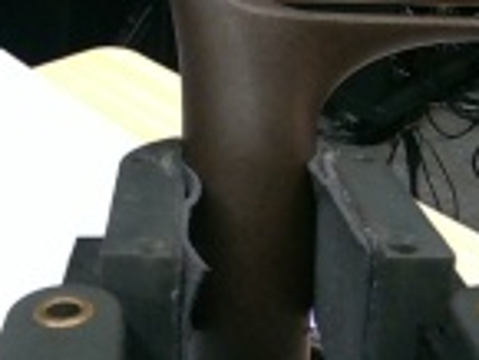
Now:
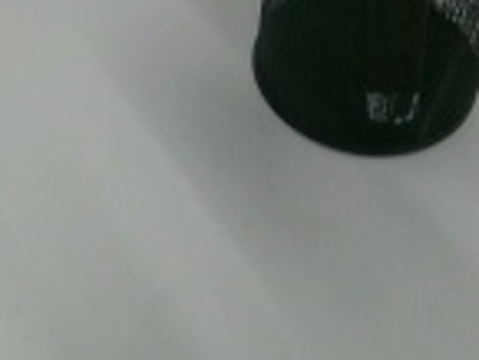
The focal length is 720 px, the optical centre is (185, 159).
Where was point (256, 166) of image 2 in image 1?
out of view
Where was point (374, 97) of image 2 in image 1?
out of view
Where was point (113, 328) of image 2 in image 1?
out of view
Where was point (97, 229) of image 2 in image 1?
out of view
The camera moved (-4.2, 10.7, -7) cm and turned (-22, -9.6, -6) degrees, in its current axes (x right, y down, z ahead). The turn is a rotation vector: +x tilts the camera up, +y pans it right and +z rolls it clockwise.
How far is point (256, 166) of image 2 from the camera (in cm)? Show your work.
Same point in image 1: out of view, so can't triangulate
Estimated depth ≈ 24.7 cm
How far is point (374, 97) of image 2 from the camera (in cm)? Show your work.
Same point in image 1: out of view, so can't triangulate
Estimated depth ≈ 22.5 cm
